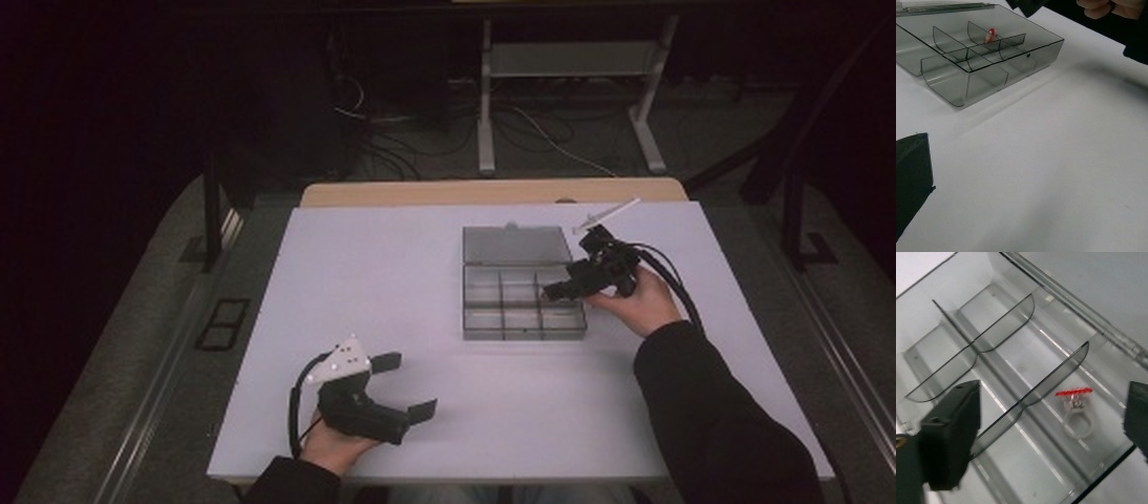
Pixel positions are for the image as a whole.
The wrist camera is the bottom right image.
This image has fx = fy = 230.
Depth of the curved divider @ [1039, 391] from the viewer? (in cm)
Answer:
The depth of the curved divider @ [1039, 391] is 15 centimetres.
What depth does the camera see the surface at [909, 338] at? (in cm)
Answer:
Looking through the camera, the surface at [909, 338] is about 20 centimetres away.
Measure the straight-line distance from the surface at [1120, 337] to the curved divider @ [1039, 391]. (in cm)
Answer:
The real-world distance between the surface at [1120, 337] and the curved divider @ [1039, 391] is approximately 6 centimetres.
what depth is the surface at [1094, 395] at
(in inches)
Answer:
The camera sees the surface at [1094, 395] at a depth of 6 inches.
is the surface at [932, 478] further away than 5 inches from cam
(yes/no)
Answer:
No.
